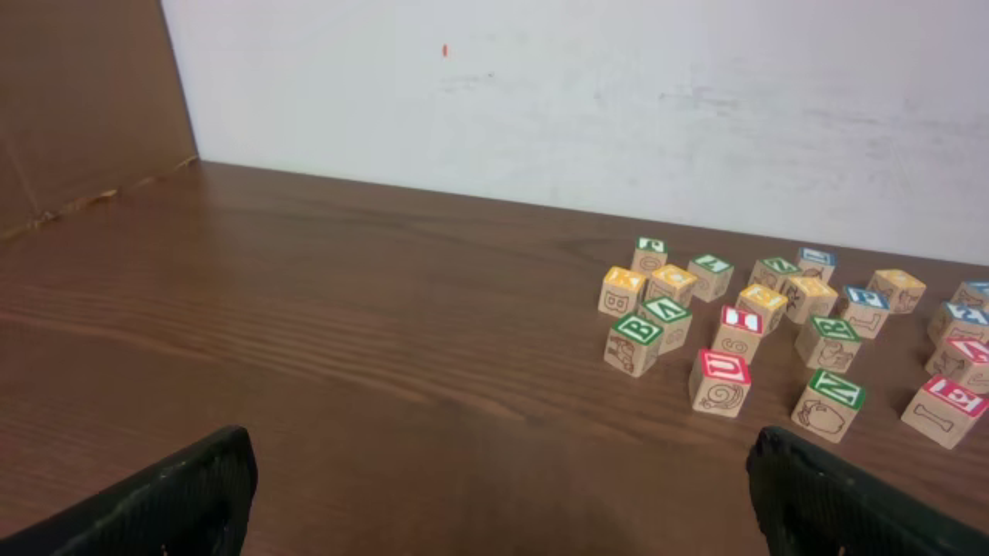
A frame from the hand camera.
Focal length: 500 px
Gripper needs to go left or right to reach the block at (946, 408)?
Right
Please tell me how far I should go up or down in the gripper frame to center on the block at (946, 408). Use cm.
14 centimetres down
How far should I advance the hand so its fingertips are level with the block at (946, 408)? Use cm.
18 centimetres
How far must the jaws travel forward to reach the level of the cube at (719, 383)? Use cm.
19 centimetres
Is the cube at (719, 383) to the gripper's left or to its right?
Right
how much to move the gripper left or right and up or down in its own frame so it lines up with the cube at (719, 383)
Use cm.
14 centimetres right; 13 centimetres down
